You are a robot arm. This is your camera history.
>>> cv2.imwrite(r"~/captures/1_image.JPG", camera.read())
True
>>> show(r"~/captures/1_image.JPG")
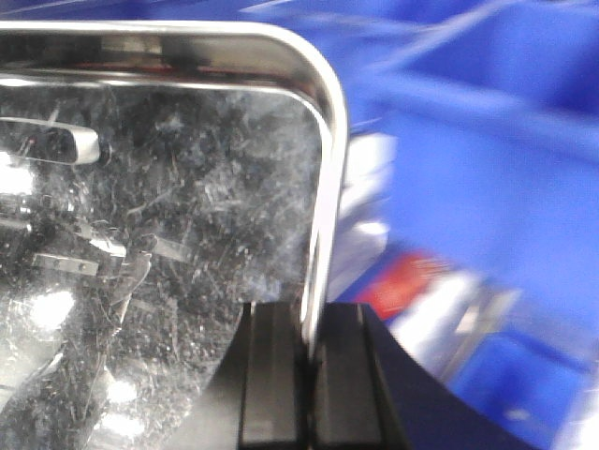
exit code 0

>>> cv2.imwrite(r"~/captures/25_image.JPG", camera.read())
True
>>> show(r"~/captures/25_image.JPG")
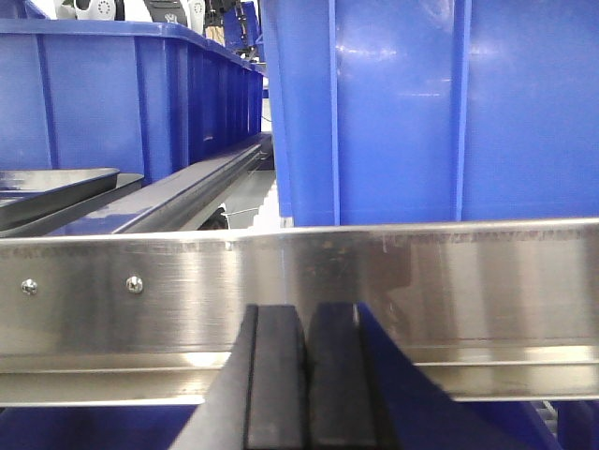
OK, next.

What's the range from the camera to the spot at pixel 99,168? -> Approximately 48.6 cm.
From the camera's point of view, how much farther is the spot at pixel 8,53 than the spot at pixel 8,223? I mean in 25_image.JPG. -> Approximately 18.3 cm.
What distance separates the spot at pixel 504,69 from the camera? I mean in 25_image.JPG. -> Approximately 23.4 cm.
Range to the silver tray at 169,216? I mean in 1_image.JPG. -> Approximately 15.6 cm.
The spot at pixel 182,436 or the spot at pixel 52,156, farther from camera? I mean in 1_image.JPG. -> The spot at pixel 52,156.
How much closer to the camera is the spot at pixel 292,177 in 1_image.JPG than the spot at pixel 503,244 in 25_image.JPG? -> 8.9 cm.
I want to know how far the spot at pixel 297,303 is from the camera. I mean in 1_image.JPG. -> Approximately 11.9 cm.
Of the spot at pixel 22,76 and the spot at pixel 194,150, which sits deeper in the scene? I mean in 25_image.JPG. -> The spot at pixel 194,150.
